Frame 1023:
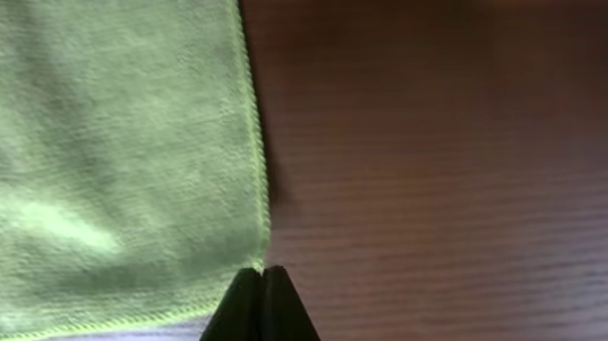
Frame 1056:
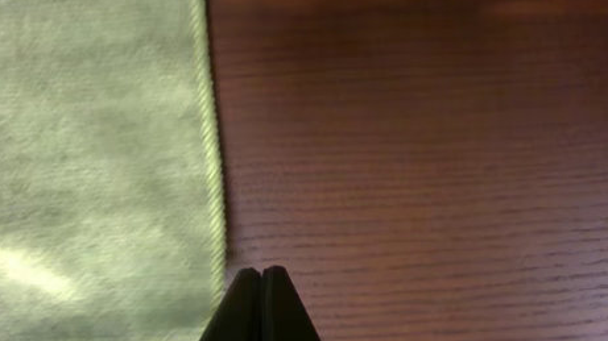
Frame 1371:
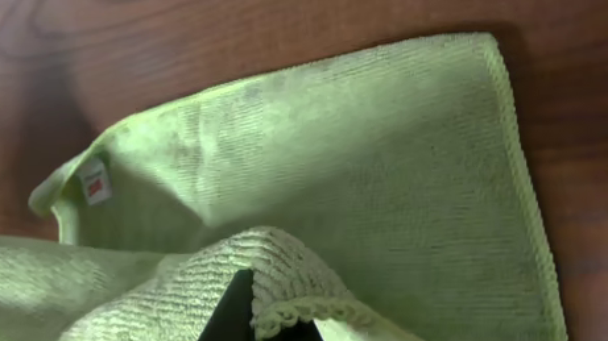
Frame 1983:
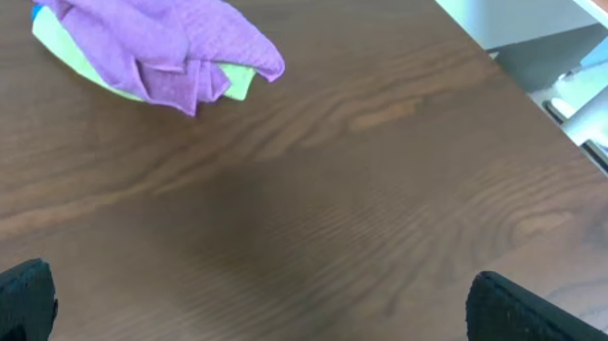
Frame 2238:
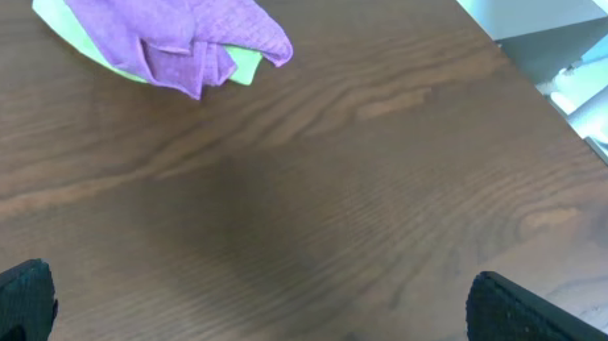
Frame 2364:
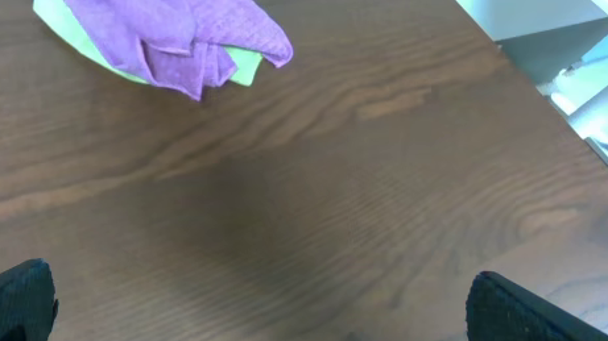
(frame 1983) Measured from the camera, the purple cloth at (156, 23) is 37.4 cm away.
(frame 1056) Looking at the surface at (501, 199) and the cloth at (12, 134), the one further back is the surface at (501, 199).
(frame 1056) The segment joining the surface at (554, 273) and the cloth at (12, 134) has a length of 23.0 cm.
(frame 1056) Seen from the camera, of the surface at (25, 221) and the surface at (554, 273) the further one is the surface at (554, 273).
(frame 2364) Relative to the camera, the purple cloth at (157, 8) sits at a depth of 34.9 cm.
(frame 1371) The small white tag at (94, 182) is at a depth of 27.7 cm.
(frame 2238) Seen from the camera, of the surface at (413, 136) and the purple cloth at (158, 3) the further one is the surface at (413, 136).
